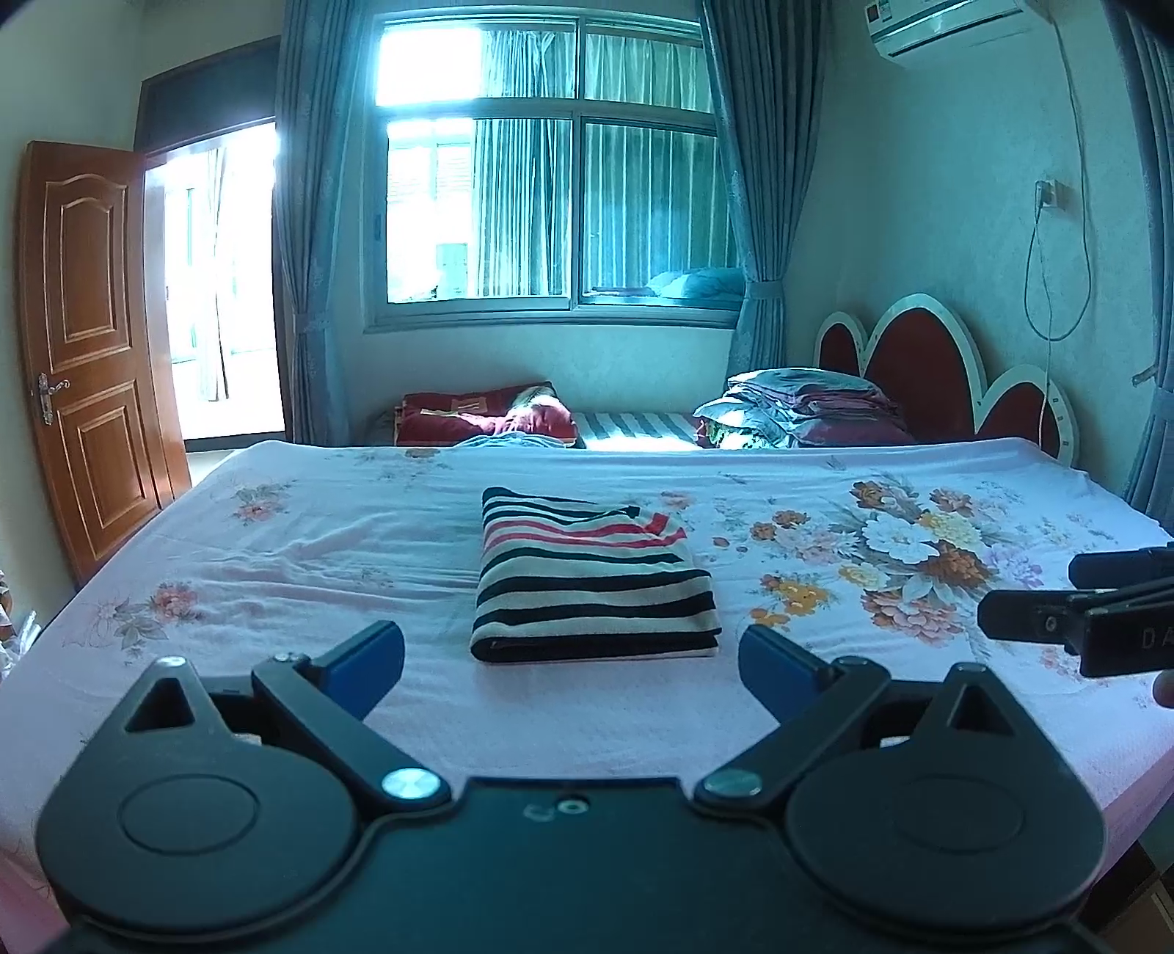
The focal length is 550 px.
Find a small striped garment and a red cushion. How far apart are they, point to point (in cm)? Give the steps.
Small striped garment: at (591, 580), depth ≈ 51.1 cm
Red cushion: at (485, 419), depth ≈ 194.1 cm
Offset across the image ≈ 49.7 cm
Depth offset = 194.1 − 51.1 = 143.0 cm
Total distance = √(offset across the image² + depth offset²) = √(49.7² + 143.0²) = 151.4 cm
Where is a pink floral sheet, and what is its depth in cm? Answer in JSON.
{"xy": [294, 529], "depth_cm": 64.1}
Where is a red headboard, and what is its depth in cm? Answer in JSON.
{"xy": [918, 368], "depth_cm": 165.7}
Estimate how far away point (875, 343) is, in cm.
190.0
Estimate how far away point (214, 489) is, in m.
0.704
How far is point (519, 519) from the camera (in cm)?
62.0
